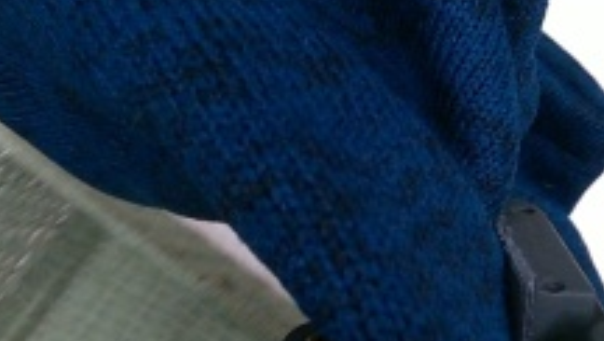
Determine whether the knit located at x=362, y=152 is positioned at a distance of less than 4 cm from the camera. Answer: nope
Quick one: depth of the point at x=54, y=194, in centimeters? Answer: 42.4 cm or so.
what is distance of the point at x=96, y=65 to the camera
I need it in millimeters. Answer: Its depth is about 79 mm.
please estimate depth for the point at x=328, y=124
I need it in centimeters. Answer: The camera is 7.5 cm from the point at x=328, y=124.
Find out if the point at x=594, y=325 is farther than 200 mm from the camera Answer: nope
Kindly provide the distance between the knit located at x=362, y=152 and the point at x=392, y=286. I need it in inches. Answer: My estimate is 0.7 in.
